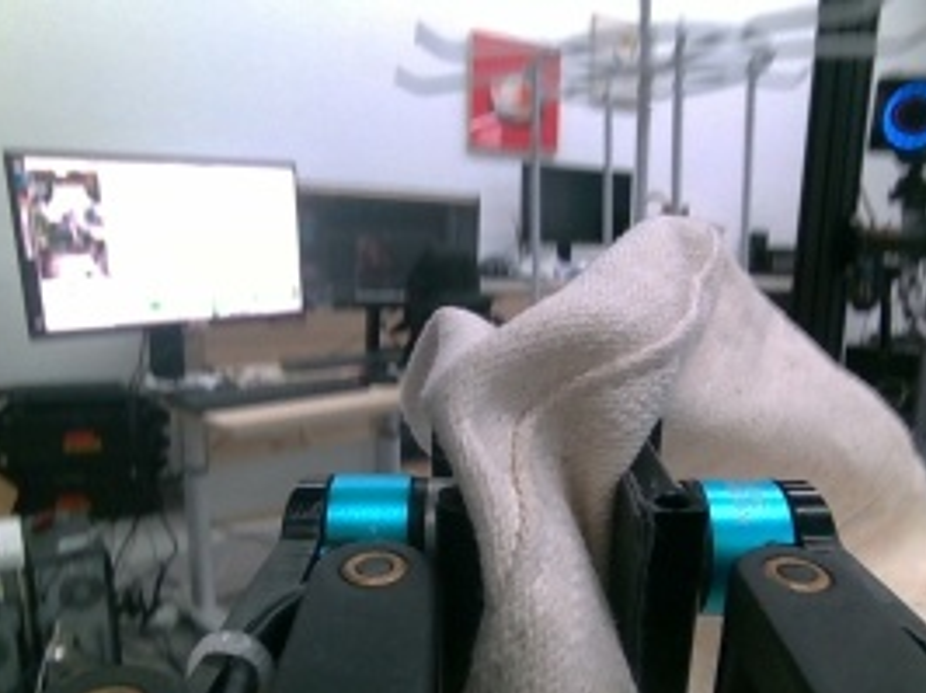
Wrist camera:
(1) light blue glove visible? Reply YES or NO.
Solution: NO
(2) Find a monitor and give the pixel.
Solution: [154, 238]
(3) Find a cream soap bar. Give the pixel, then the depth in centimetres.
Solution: The camera can't see the cream soap bar from here.
